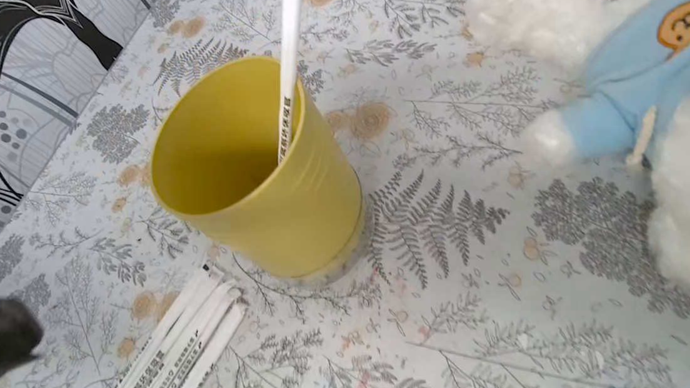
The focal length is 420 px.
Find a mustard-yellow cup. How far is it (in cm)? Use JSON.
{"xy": [270, 194], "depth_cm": 24.2}
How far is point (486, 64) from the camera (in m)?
0.411
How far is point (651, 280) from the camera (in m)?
0.282
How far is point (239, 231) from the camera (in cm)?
25.8
